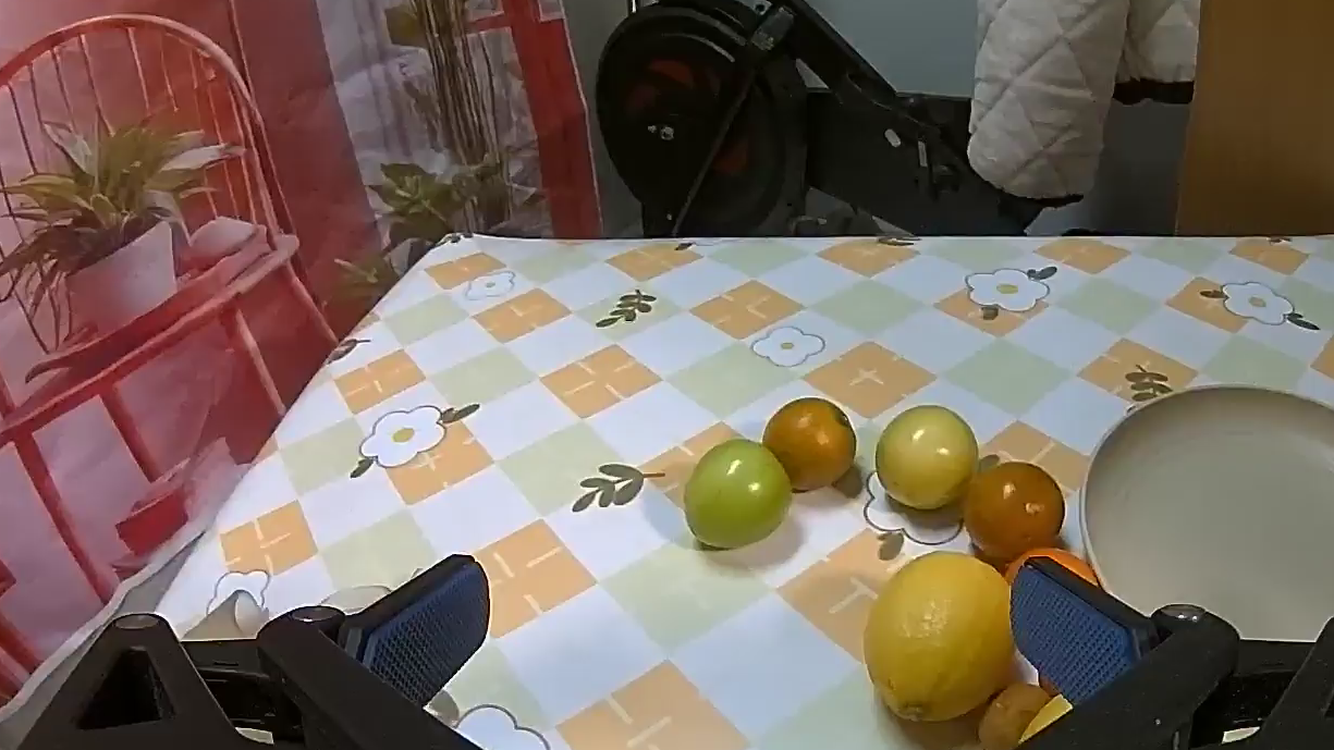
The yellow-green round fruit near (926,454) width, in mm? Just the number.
46
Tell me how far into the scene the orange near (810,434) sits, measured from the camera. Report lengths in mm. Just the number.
372
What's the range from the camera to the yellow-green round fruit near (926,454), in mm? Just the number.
352
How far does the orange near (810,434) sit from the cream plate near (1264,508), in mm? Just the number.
226
